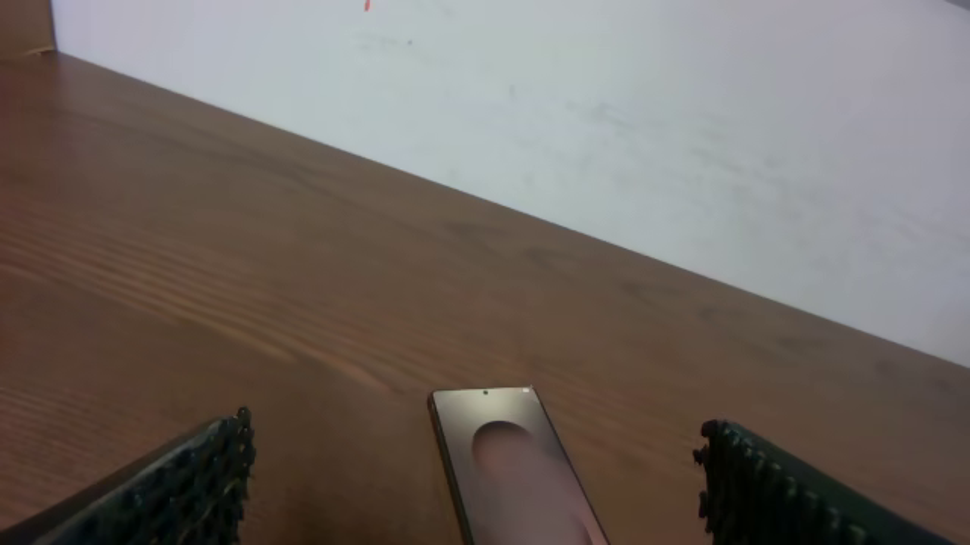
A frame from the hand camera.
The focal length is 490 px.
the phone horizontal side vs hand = right
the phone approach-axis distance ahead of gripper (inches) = 4.5
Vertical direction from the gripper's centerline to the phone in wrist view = down
